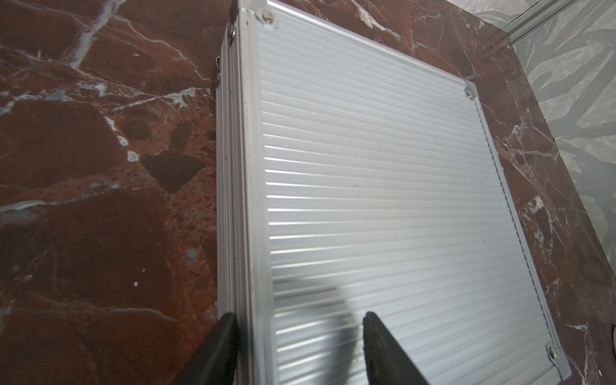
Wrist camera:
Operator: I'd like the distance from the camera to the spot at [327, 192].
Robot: roughly 11.1 centimetres
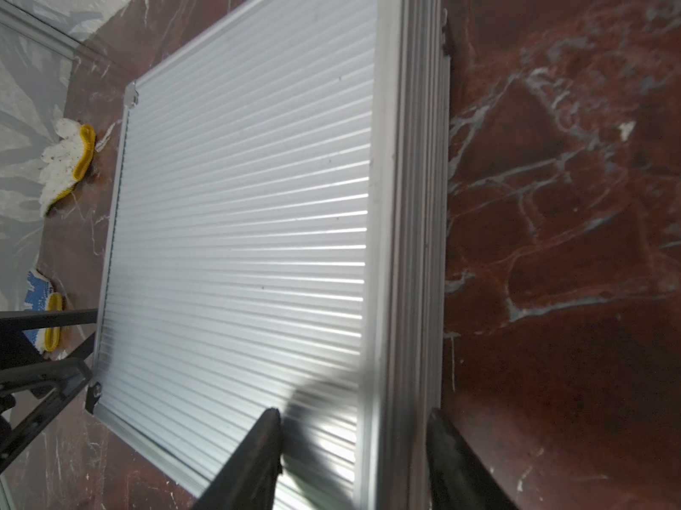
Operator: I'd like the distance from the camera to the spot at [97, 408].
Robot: roughly 17.3 centimetres
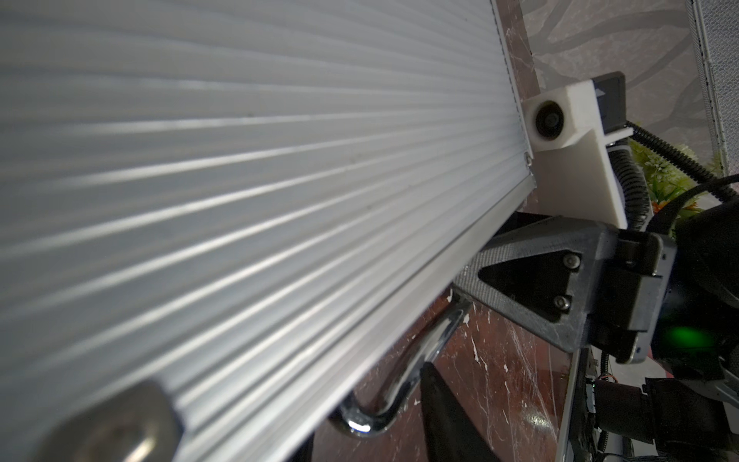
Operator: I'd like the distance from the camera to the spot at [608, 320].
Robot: roughly 12.1 centimetres
